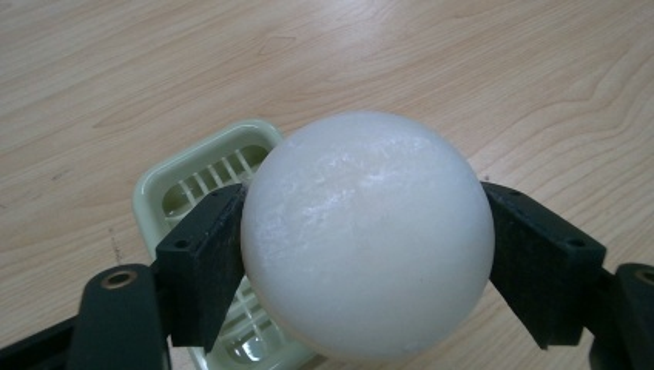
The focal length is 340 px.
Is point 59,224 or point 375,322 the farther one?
point 59,224

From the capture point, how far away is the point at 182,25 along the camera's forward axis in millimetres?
268

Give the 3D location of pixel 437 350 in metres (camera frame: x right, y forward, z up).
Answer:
(0.054, 0.163, -0.081)

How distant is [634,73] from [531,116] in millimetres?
84

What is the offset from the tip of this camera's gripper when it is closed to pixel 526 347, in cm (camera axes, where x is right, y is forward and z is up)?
(8.7, 4.8, -7.2)

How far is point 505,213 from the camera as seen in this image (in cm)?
8.3

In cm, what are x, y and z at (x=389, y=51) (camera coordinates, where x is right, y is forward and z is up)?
(4.6, 24.6, 9.9)

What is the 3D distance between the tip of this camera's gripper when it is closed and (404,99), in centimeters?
13.8

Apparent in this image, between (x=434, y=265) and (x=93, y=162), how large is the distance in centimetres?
23.0

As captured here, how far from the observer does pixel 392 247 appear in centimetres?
7.1

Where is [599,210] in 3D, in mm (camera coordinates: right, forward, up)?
(154, 189, -14)

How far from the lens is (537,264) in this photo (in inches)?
2.87

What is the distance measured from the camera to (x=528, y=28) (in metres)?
0.250

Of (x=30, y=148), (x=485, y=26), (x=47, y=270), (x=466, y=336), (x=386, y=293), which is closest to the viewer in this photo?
(x=386, y=293)

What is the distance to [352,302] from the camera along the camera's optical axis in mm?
70

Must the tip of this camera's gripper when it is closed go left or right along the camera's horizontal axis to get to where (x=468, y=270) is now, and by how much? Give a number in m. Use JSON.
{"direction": "right", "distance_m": 0.022}

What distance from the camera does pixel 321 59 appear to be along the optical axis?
0.246m

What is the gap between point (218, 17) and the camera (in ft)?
0.884

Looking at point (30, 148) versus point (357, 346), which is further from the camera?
point (30, 148)

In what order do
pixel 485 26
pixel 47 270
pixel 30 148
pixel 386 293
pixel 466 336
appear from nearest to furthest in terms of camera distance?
pixel 386 293 → pixel 466 336 → pixel 47 270 → pixel 30 148 → pixel 485 26

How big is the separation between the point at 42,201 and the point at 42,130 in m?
0.057

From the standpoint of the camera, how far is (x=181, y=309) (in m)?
0.068

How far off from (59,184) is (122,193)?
44mm

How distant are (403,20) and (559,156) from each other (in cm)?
14.9

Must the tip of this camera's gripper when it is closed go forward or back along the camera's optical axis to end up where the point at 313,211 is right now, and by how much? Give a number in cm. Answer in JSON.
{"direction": "back", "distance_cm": 4.0}

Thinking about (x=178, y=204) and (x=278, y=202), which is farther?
(x=178, y=204)
